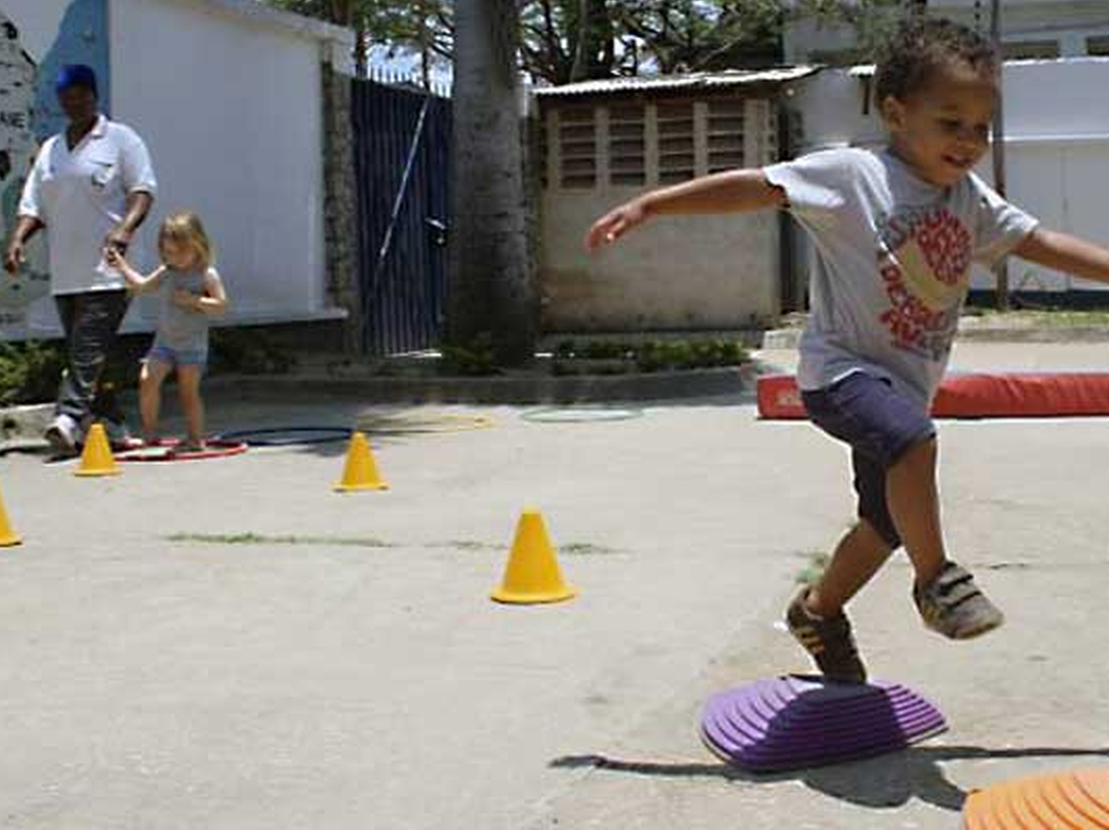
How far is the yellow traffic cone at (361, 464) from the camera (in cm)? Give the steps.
Opposite edges: (360, 430), (360, 491)
True span ≈ 28.3 cm
Span in pixels = 491 − 430 = 61 px
Focal length ≈ 1700 px
Distance from the camera = focal length × true span ÷ span in pixels = 1700 × 28.3 ÷ 61 = 788.7 cm
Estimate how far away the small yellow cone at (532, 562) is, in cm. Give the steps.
Opposite edges: (530, 507), (530, 605)
True span ≈ 30.7 cm
Span in pixels = 605 − 507 = 98 px
Distance from the camera = focal length × true span ÷ span in pixels = 1700 × 30.7 ÷ 98 = 532.6 cm
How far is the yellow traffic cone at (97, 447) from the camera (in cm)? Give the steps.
Opposite edges: (96, 422), (96, 477)
True span ≈ 27.4 cm
Span in pixels = 477 − 422 = 55 px
Distance from the camera = focal length × true span ÷ span in pixels = 1700 × 27.4 ÷ 55 = 846.9 cm
